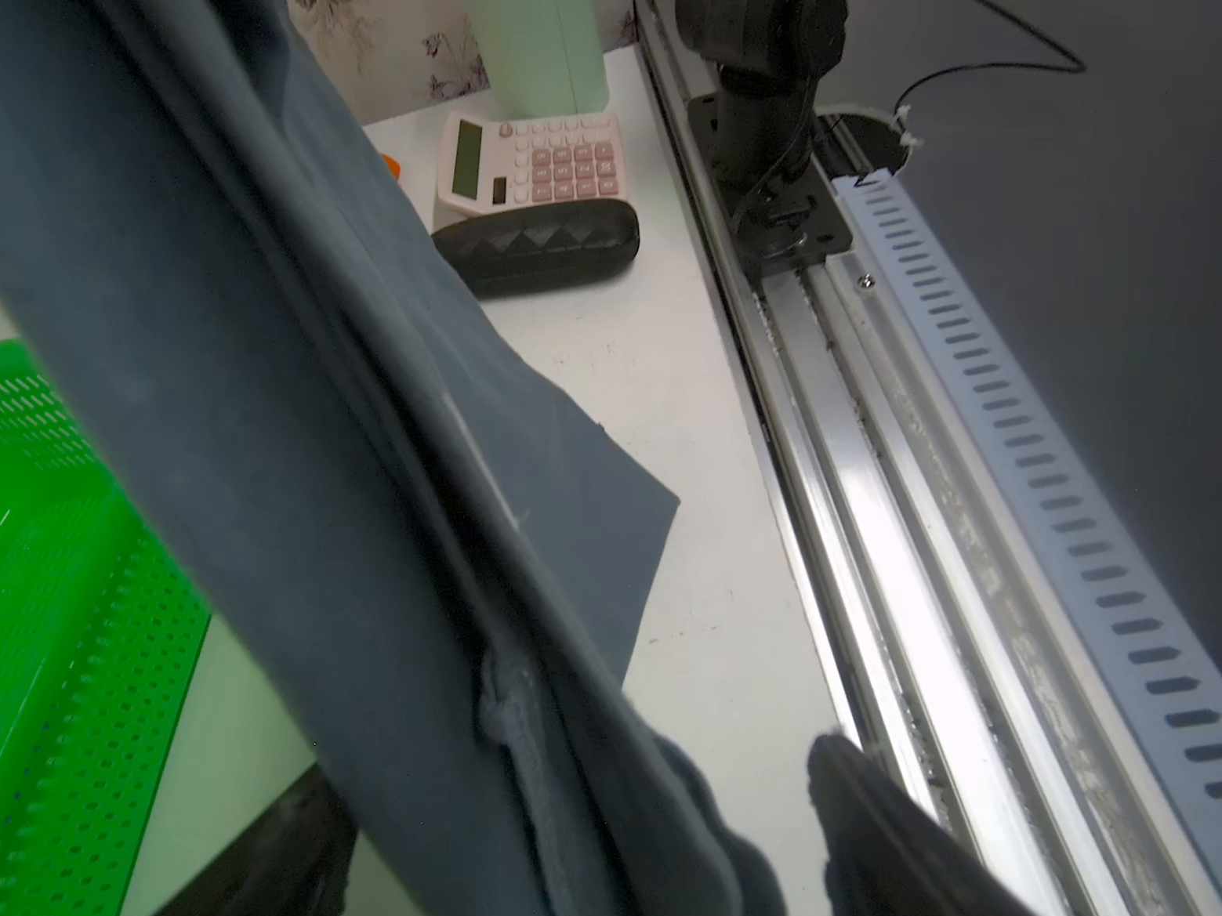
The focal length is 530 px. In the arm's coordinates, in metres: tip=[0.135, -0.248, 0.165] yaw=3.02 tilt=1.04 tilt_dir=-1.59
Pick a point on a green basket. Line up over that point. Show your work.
Green basket: pixel (29, 618)
Where the gripper would land: (654, 796)
Gap right in the image ≈ -0.381 m
Gap up in the image ≈ 0.092 m
Image right, in the arm's axes = (cos(yaw), sin(yaw)) = (cos(3.02), sin(3.02)) = (-0.993, 0.121)
Image up, in the arm's axes = (-sin(yaw), cos(yaw)) = (-0.121, -0.993)
Move = gap right × image right + gap up × image up = -0.381 × (-0.993, 0.121) + 0.092 × (-0.121, -0.993) = (0.367, -0.137) m
New position = tip + move = (0.135, -0.248) + (0.367, -0.137) = (0.502, -0.385) m
Distance to move = √(0.367² + (-0.137)²) = 0.392 m
Lined up before moving (within 0.02 m)? 0.392 ≥ 0.02, so no
